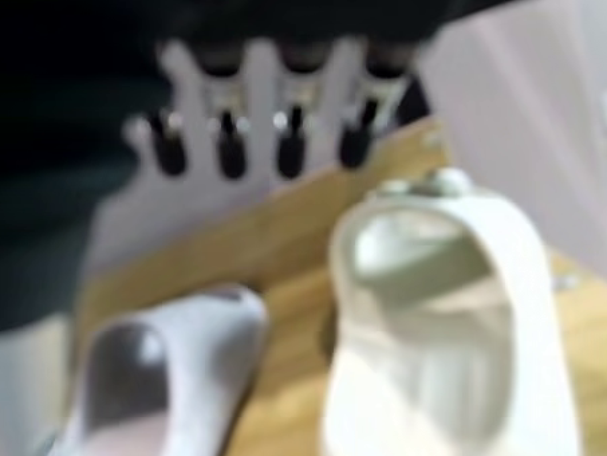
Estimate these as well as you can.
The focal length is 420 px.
Give the depth of the spot at pixel <345, 2> relative to the camera.
80 millimeters

Give the depth of the spot at pixel <543, 408> relative to the camera.
147 millimeters

Give the depth of the spot at pixel <109, 157> relative to the camera.
62 millimeters

Give the depth of the spot at pixel <288, 71> relative to the camera.
140 millimeters

Give the depth of the spot at pixel <62, 101> relative to the camera.
54 millimeters

Give the depth of the spot at pixel <369, 209> relative to the camera.
221 millimeters

Estimate how far from the lens the spot at pixel <405, 447> is.
159 millimeters

Estimate, in the real 3D scene, the distance from the spot at pixel <405, 447> to the spot at pixel <345, 2>.
149 millimeters

